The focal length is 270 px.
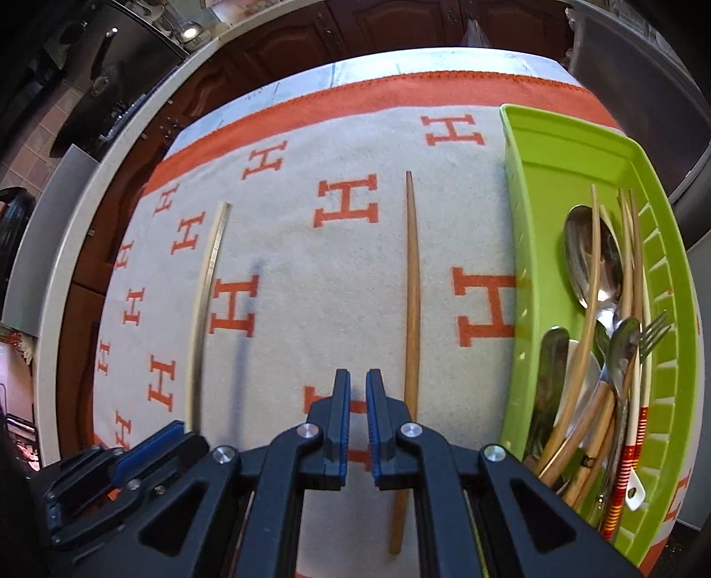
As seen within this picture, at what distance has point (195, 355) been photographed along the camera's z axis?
4.88 inches

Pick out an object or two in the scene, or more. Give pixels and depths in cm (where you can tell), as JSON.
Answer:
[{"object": "knife", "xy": [549, 378], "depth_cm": 8.0}, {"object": "green tray", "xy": [528, 187]}, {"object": "brown wooden chopstick", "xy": [412, 284], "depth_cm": 15.1}, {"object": "fork", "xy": [657, 331]}]

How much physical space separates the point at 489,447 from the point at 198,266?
0.24m

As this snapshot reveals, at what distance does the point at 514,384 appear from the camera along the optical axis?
0.359ft

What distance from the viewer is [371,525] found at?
0.388ft

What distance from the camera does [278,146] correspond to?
0.23 meters

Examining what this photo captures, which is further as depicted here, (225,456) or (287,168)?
(287,168)

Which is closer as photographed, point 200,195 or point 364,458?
point 364,458

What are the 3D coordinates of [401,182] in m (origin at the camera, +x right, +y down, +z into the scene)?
(0.031, -0.087, 0.174)

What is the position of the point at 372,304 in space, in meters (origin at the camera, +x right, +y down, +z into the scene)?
(0.009, -0.001, 0.156)

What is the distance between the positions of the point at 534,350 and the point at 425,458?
5.5 centimetres

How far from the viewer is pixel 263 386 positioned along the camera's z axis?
0.529ft

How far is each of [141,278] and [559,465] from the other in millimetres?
395

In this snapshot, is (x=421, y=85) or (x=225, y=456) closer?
(x=225, y=456)

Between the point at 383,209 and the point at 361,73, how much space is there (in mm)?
235

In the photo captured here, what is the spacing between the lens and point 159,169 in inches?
13.04

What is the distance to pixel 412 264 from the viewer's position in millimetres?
155

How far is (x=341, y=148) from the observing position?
20.1 centimetres
